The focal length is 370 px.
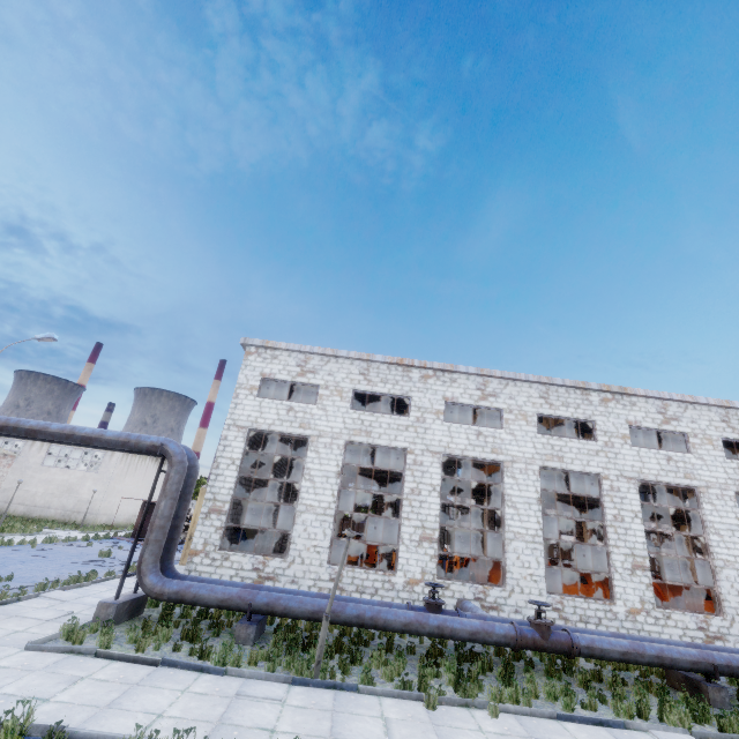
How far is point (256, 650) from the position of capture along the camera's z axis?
359 inches

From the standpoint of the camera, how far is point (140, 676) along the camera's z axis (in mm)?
7773

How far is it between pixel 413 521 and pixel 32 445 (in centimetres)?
4098

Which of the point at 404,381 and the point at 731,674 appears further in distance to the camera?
the point at 404,381

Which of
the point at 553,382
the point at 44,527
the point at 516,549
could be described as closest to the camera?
the point at 516,549

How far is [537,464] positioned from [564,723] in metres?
10.1

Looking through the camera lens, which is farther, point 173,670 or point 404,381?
point 404,381

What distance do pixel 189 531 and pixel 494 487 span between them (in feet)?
84.9

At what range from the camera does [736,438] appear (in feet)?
58.9

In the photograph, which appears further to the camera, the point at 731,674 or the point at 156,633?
the point at 731,674

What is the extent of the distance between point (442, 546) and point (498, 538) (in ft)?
18.1

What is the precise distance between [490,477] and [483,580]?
18.2 m

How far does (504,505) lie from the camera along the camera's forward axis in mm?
16422

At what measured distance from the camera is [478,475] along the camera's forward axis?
32875 mm

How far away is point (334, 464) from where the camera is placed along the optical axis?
16.6 metres

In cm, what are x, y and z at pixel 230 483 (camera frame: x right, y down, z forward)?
(-607, 496, 1611)

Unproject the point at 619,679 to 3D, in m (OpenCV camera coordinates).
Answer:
(7.13, 8.84, 10.54)

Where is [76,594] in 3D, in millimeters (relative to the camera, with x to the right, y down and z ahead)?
(-10249, 7864, 12938)

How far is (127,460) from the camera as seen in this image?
38.1 meters

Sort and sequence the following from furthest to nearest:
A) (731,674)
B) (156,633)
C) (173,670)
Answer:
(731,674) > (156,633) > (173,670)

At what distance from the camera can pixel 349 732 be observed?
6.70 m

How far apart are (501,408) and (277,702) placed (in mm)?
14254

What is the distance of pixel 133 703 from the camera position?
22.0ft
